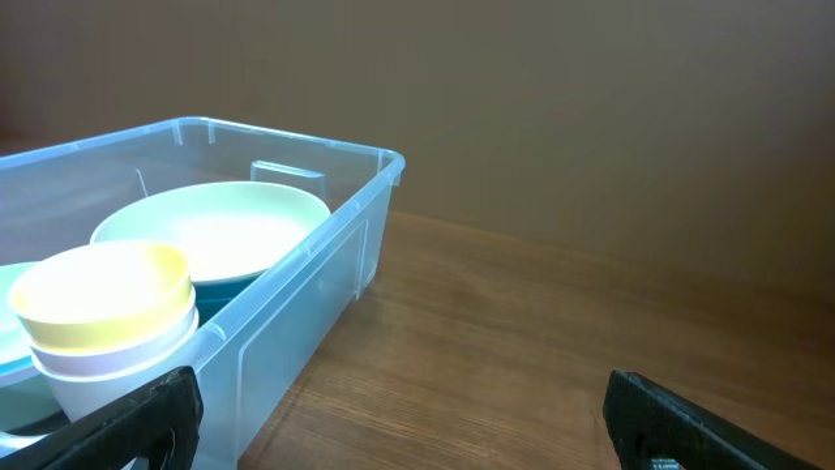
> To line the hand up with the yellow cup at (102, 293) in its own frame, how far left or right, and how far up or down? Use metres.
You'd move 0.153 metres to the left and 0.041 metres down.
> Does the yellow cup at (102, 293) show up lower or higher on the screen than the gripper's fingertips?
The yellow cup at (102, 293) is higher in the picture.
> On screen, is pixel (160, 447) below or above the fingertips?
Pixel (160, 447) appears below the fingertips in the shot.
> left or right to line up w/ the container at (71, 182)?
Left for the container at (71, 182).
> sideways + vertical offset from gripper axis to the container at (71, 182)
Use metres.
The in-plane displacement from the gripper axis to the container at (71, 182) amounts to 0.297 metres to the left and 0.038 metres down.
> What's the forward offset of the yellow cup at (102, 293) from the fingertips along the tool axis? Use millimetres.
Approx. 102 millimetres.
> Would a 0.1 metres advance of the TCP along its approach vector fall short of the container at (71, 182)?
yep
